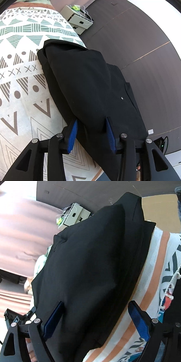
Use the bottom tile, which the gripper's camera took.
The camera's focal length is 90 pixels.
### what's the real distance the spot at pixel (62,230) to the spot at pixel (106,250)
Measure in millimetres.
1609mm

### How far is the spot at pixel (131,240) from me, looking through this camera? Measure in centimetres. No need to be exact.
11cm

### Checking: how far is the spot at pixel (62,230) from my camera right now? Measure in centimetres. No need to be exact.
145cm

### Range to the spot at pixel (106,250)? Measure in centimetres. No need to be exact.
9cm

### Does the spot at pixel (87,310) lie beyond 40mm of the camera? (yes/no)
yes

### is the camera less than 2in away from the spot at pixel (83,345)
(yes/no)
no

